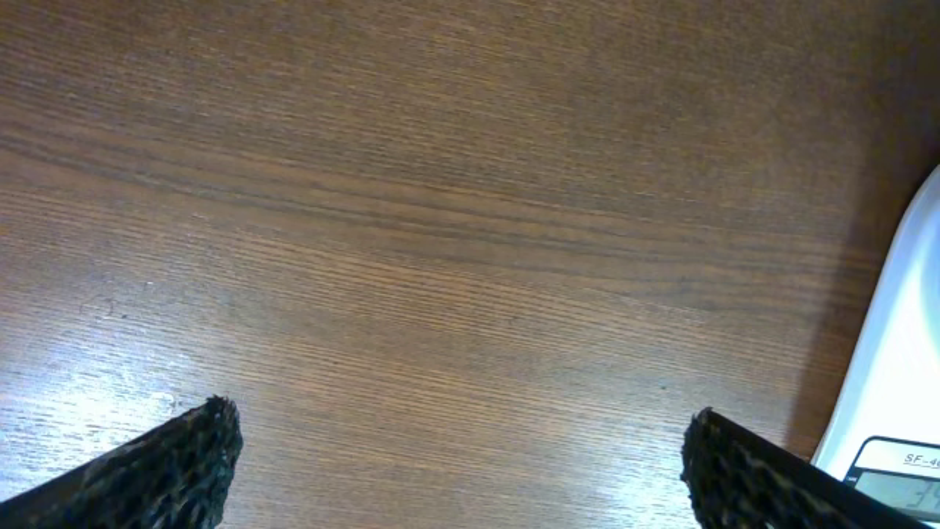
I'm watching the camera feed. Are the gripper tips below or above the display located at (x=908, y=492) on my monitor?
Above.

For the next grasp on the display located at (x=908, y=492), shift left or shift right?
Right.

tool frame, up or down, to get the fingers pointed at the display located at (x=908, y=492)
Down.

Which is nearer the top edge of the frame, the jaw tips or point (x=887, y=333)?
Point (x=887, y=333).

